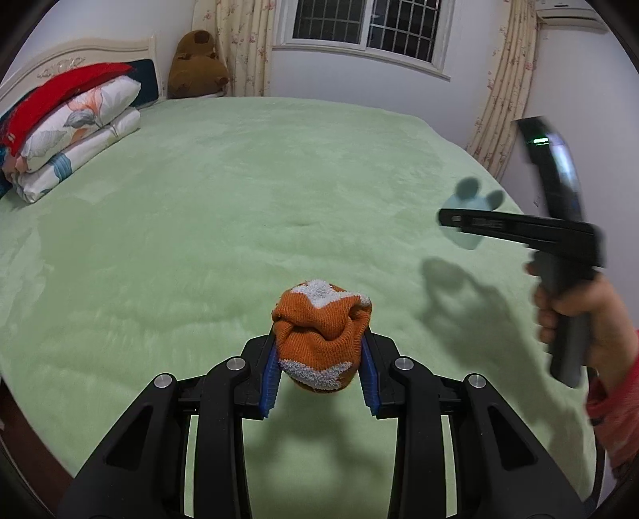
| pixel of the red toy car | Not in the image. |
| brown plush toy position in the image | 198,66 |
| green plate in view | NO. |
